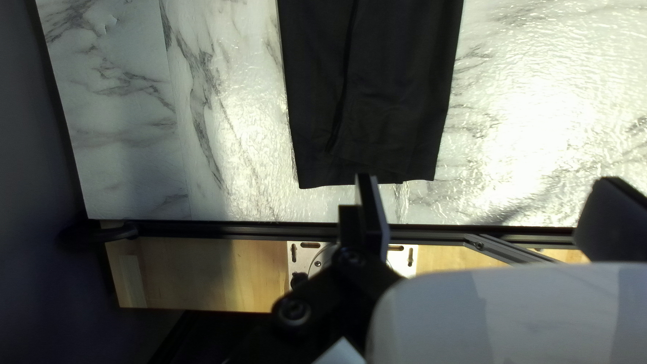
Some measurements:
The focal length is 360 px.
Looking through the camera, the spot at pixel (x=228, y=33) is about 44.6 centimeters away.
From the camera's viewpoint, the closer of the spot at pixel (x=178, y=194) and the spot at pixel (x=599, y=75) is the spot at pixel (x=599, y=75).
Measured from the camera, the spot at pixel (x=300, y=328) is 9.4 centimeters away.
